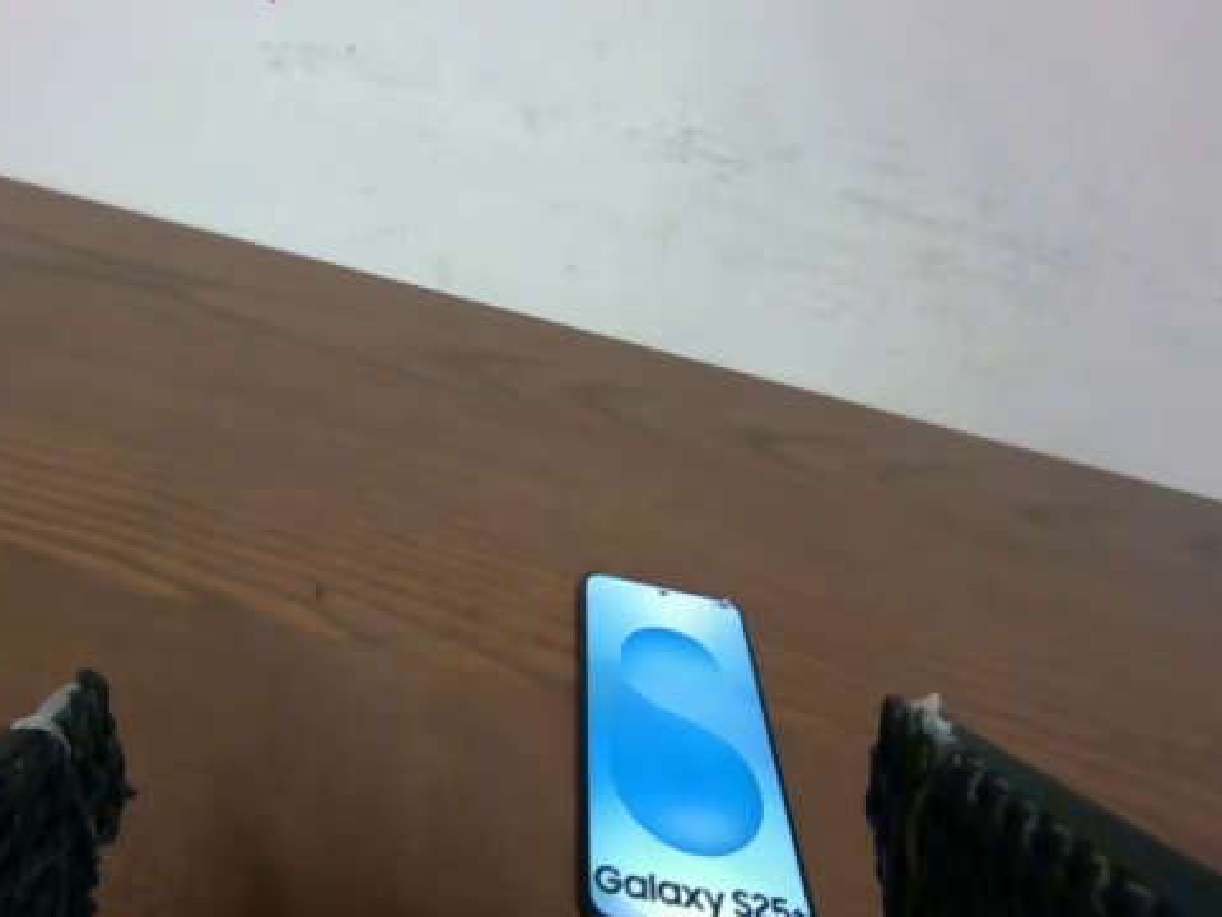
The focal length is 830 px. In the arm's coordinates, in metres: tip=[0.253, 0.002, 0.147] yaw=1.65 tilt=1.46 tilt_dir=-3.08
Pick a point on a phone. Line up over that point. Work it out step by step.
Phone: at (688, 849)
Spot straight below the gripper: below the image
Gap right in the image ≈ 0.098 m
Gap up in the image ≈ 0.095 m
Image right, in the arm's axes = (cos(yaw), sin(yaw)) = (cos(1.65), sin(1.65)) = (-0.079, 0.997)
Image up, in the arm's axes = (-sin(yaw), cos(yaw)) = (-0.997, -0.079)
Move = gap right * image right + gap up * image up = 0.098 * (-0.079, 0.997) + 0.095 * (-0.997, -0.079) = (-0.102, 0.090) m
New position = tip + move = (0.253, 0.002) + (-0.102, 0.090) = (0.151, 0.092) m
Length of the move = sqrt((-0.102)^2 + 0.090^2) = 0.136 m
Lined up before moving (within 0.02 m)? 0.136 >= 0.02, so no
